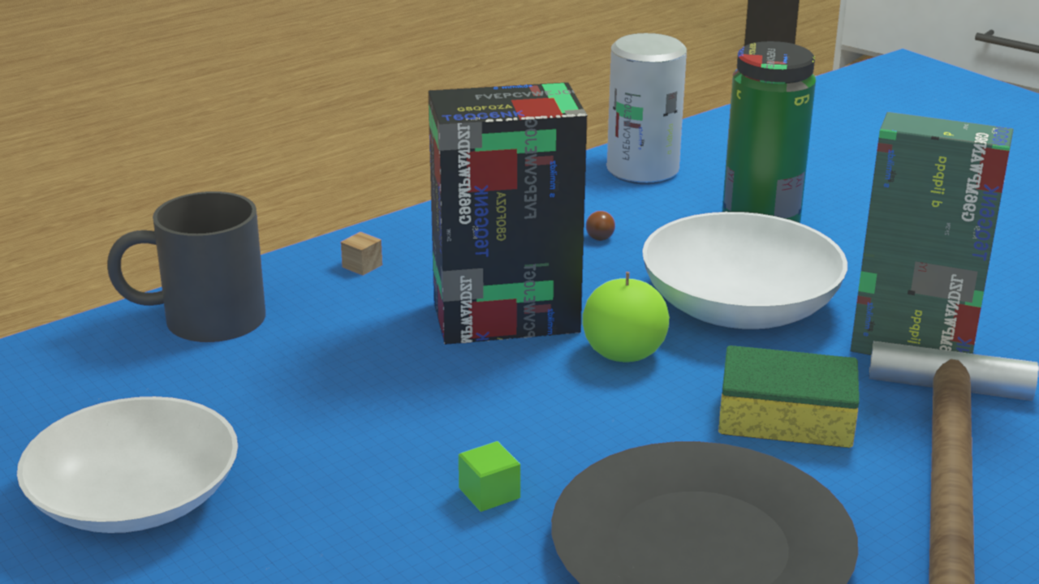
* **depth of the sponge @ (790,397) (m):** 0.944
* **nearest to cam (the box @ (507,211)|the can @ (645,108)):** box
* **the jar @ (769,130) range from camera (m):** 1.172
* **depth to point (850,550) (m):** 0.842
* **estimated 3D distance, point (828,327) to the sponge @ (790,397) (m):** 0.166
* **depth to point (347,326) (m):** 1.093
* **point (845,354) distance from viewpoint (m):** 1.061
